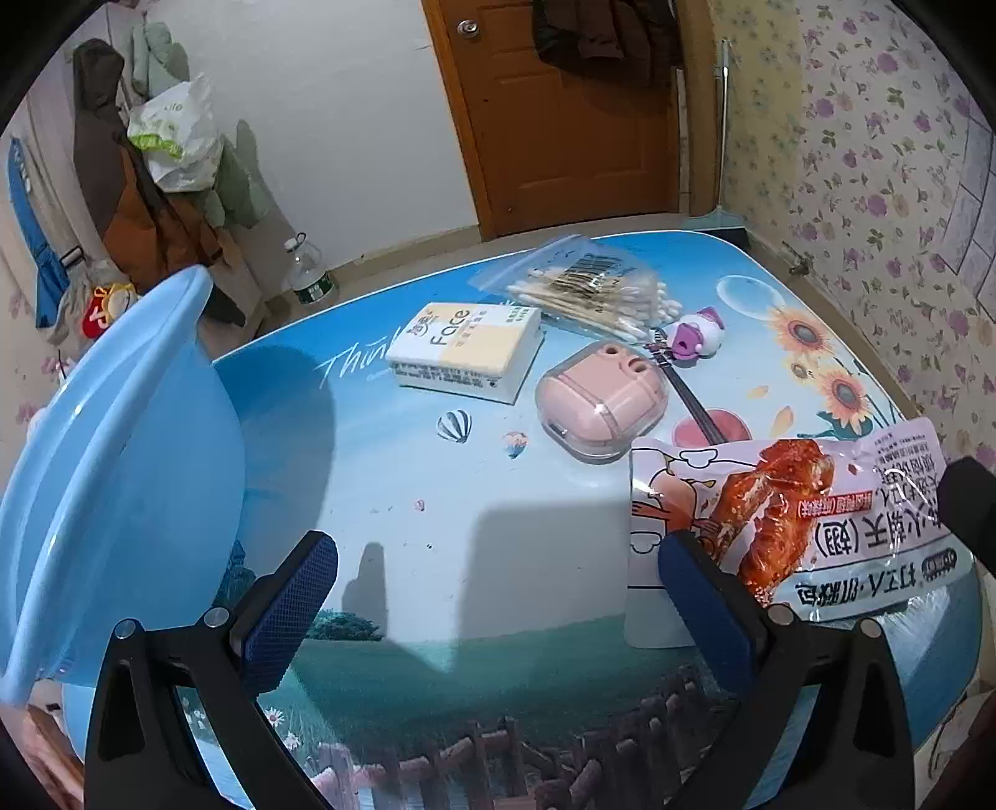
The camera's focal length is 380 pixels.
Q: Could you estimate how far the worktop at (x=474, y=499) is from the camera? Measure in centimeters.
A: around 14.3cm
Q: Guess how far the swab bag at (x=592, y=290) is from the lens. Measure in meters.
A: around 0.175m
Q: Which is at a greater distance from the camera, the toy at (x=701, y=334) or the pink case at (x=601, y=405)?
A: the toy
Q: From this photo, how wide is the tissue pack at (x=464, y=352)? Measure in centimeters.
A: around 6.9cm
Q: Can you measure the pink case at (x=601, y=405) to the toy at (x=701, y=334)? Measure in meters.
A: around 0.074m
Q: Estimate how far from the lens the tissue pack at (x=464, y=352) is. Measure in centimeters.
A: around 16.4cm
